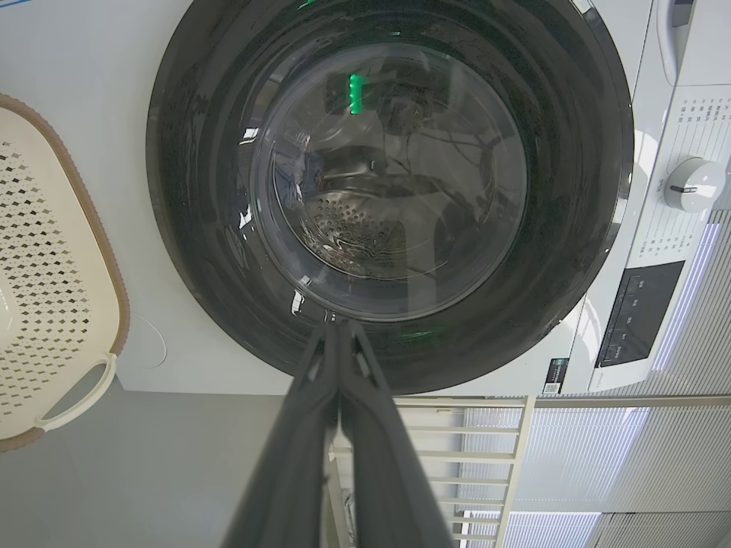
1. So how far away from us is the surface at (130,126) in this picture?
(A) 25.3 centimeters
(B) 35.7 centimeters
(B)
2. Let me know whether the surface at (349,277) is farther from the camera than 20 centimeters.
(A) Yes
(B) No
(A)
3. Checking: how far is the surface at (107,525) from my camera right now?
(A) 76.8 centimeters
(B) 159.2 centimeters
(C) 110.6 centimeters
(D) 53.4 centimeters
(D)
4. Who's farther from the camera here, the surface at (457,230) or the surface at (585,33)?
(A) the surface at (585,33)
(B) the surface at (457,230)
(B)
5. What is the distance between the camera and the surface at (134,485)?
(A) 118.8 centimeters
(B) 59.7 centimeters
(B)
